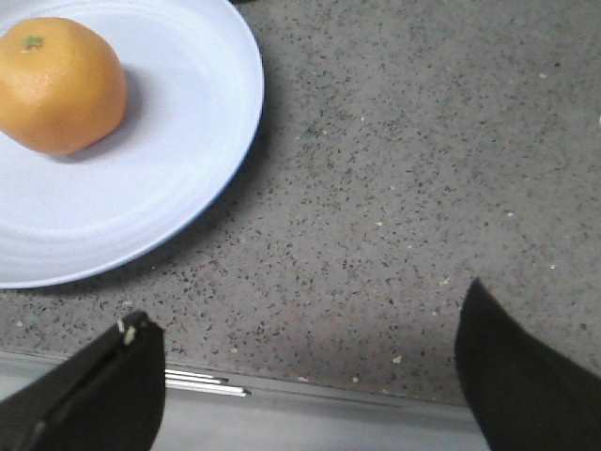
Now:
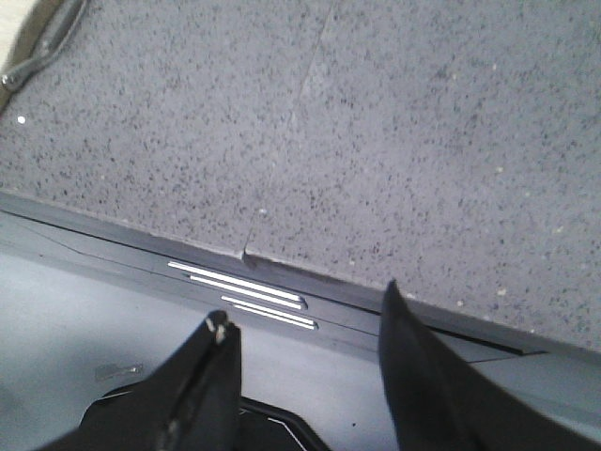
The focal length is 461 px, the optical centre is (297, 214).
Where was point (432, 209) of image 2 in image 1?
[316, 276]
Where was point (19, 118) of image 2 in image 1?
out of view
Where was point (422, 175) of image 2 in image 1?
[301, 239]
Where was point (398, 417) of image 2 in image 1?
on the gripper
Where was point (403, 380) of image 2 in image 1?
on the gripper
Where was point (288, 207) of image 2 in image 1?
[157, 294]
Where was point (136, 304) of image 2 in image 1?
hidden
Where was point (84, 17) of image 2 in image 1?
out of view
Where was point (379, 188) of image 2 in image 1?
[258, 259]
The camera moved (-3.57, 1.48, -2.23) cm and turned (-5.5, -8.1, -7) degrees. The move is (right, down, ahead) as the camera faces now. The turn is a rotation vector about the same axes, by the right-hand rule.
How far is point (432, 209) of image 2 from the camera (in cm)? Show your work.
Same point in image 1: (316, 276)
Lens distortion: small
Without the rotation = (316, 276) rotated by (5.5, 8.1, 7) degrees = (376, 238)
Disparity in x = 376 − 432 = -56 px
Pixels from centre = 376 − 297 = 79 px
Depth = (focal length × move right − pixels from centre × move ahead) / disparity = (461 × (-3.57) − 79 × (-2.23)) / (-56) = (-1645.77 − (-176.17)) / (-56) = -1469.6 / (-56) = 26.2 cm
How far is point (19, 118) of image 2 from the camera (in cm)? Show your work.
Same point in image 1: out of view, so can't triangulate
Estimated depth ≈ 31.2 cm
